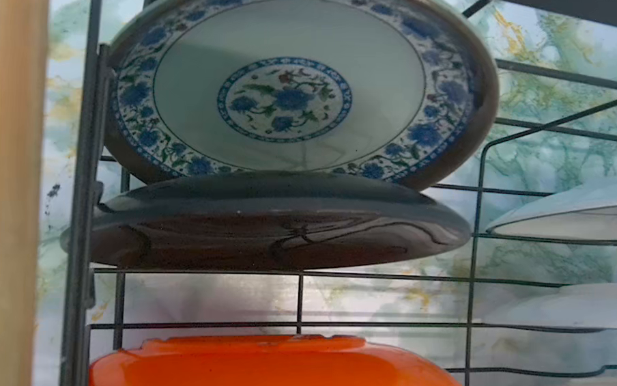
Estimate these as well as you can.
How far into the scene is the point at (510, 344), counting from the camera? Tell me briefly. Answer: Looking through the camera, the point at (510, 344) is about 350 mm away.
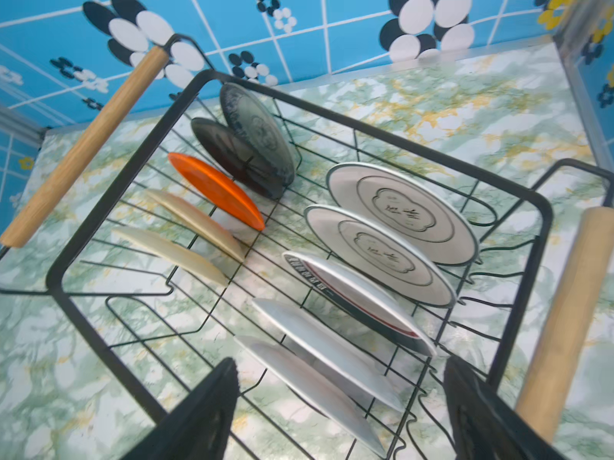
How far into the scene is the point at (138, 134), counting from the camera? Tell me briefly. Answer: Looking through the camera, the point at (138, 134) is about 586 mm away.
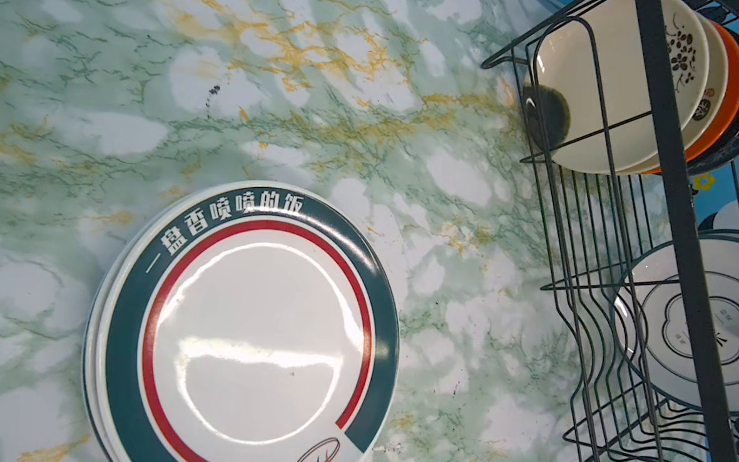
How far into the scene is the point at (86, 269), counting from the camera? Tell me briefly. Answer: Looking through the camera, the point at (86, 269) is about 209 mm away.
